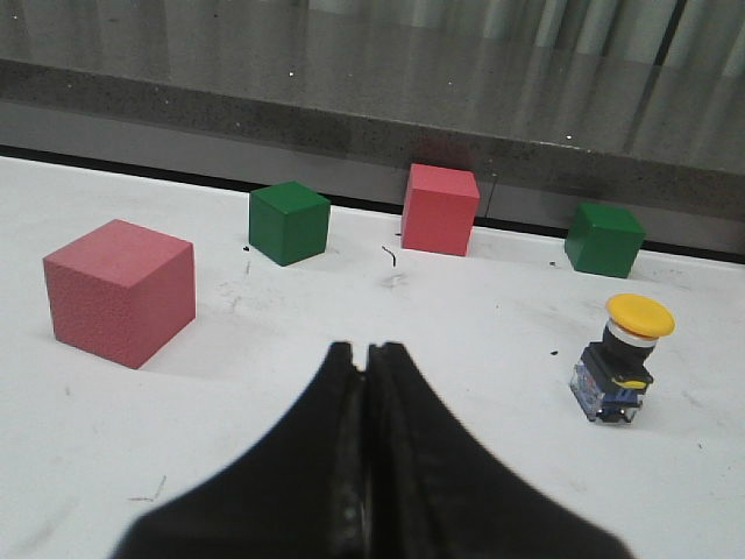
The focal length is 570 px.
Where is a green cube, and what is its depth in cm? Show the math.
Location: (604, 239)
Endpoints: (568, 231), (639, 249)
Apparent size = sqrt((639 - 568)**2 + (249 - 231)**2) = 73 px
Real size ~ 6.4 cm
Depth = focal length * real size / apparent size = 570 * 6.4 / 73 = 50.0 cm
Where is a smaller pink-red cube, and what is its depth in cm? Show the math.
Location: (441, 209)
Endpoints: (434, 251), (447, 167)
Apparent size = sqrt((447 - 434)**2 + (251 - 167)**2) = 85 px
Real size ~ 8.0 cm
Depth = focal length * real size / apparent size = 570 * 8.0 / 85 = 53.6 cm
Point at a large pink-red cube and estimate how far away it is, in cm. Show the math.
Location: (120, 290)
Endpoints: (44, 266), (195, 316)
Apparent size = sqrt((195 - 44)**2 + (316 - 266)**2) = 159 px
Real size ~ 9.5 cm
Depth = focal length * real size / apparent size = 570 * 9.5 / 159 = 34.1 cm
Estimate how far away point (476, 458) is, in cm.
7.6
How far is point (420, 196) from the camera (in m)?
0.489
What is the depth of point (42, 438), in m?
0.288
